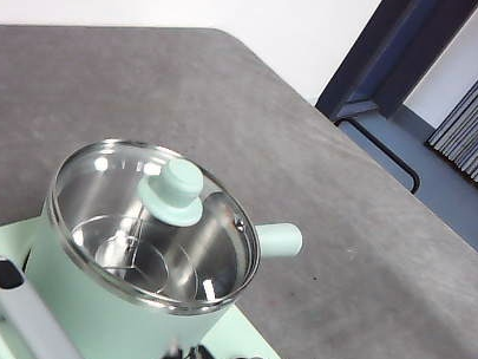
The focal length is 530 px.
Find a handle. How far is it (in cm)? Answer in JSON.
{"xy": [281, 240], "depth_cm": 47.5}
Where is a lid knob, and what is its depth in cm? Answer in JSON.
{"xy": [169, 194], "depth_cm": 35.3}
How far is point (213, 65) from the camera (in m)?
0.961
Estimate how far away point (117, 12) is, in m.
0.887
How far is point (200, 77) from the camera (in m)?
0.908
